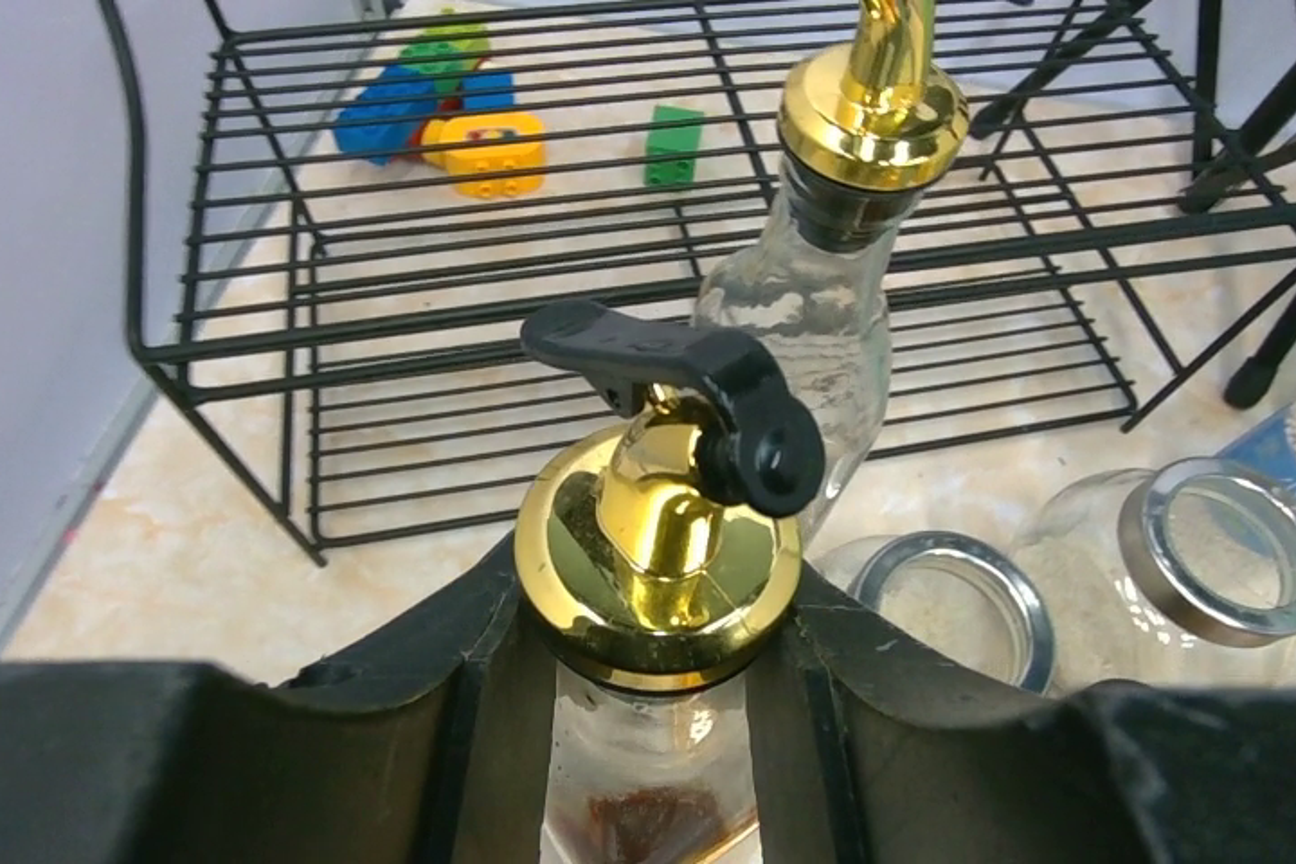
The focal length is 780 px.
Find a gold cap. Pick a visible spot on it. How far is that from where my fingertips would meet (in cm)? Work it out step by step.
Where the fingertips would meet: at (648, 533), depth ≈ 14.9 cm
Gold cap: at (875, 108), depth ≈ 13.7 cm
Ahead = object depth − fingertip depth = 13.7 − 14.9 = -1.2 cm
Right of the fingertips ≈ 4.0 cm
Down from the fingertips ≈ -7.7 cm
Straight-line distance = √(ahead² + right² + down²) = √((-1.2)² + 4.0² + (-7.7)²) = 8.8 cm
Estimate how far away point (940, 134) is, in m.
0.140
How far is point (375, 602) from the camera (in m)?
0.358
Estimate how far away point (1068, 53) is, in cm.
46.9
